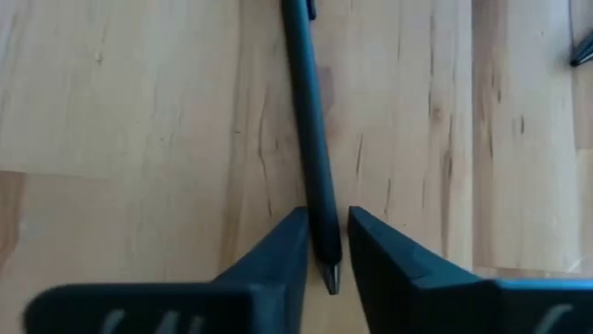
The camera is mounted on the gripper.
the spot at column 246, row 157 distance to camera = 10.2 centimetres.
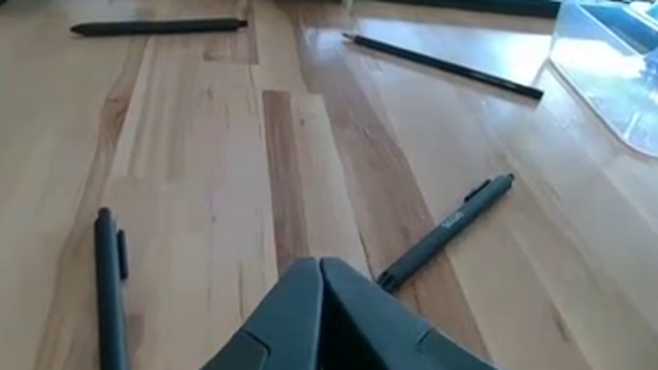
the spot at column 503, row 152 distance to camera = 38.4 centimetres.
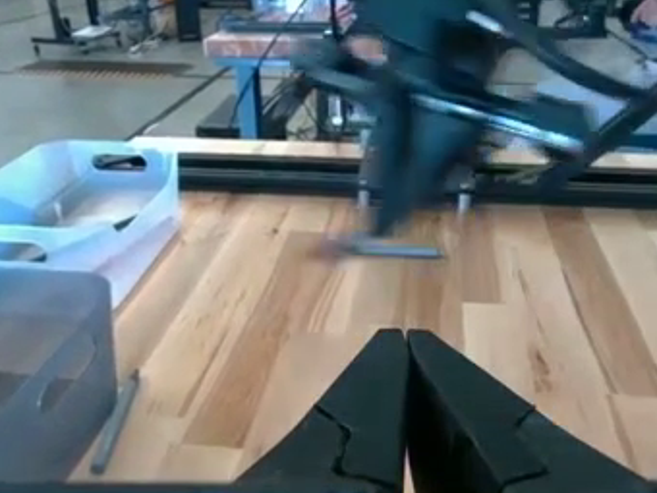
the spot at column 256, row 155 distance to camera = 77.9 centimetres.
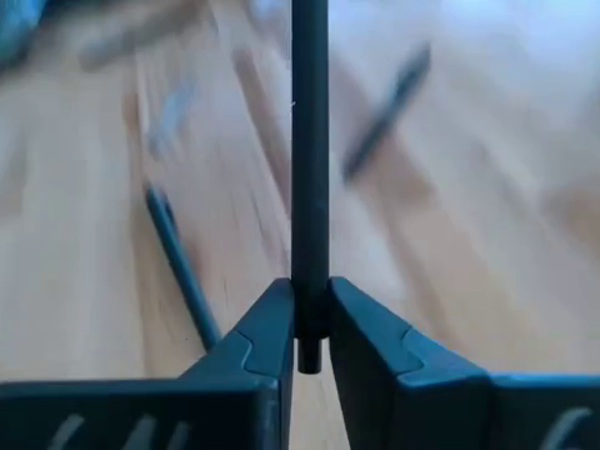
the spot at column 484, row 253 distance to camera = 21.6 centimetres.
